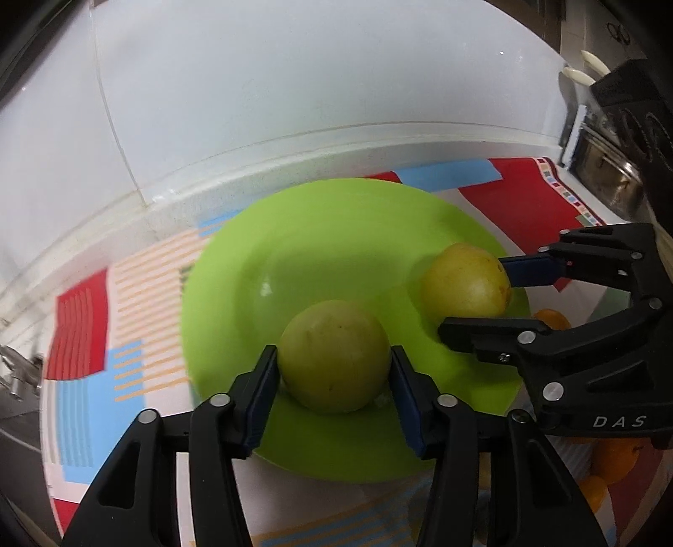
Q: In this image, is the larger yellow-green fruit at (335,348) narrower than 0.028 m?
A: no
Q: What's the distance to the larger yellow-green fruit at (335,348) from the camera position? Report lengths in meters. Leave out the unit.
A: 0.092
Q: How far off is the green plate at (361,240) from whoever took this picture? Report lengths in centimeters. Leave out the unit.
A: 18.2
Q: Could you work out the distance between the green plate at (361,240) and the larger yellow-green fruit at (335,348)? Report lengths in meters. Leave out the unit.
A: 0.108
